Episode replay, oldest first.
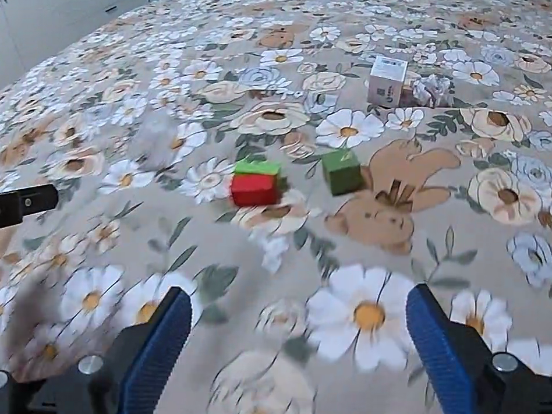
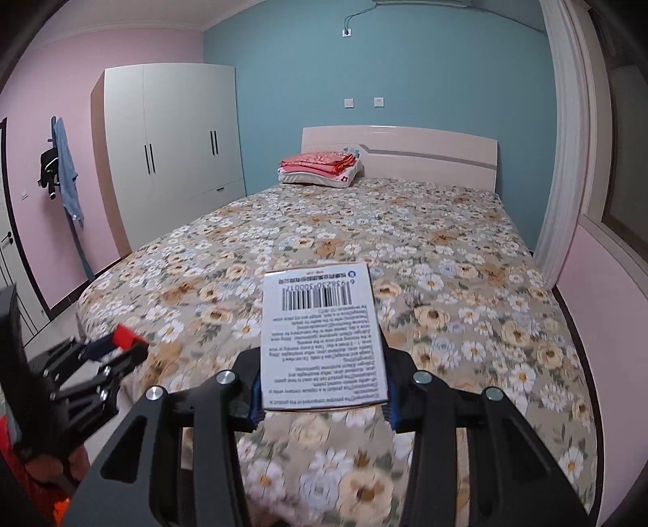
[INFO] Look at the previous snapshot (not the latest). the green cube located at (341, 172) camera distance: 31 cm.
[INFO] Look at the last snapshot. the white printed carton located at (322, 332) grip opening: 4 cm.
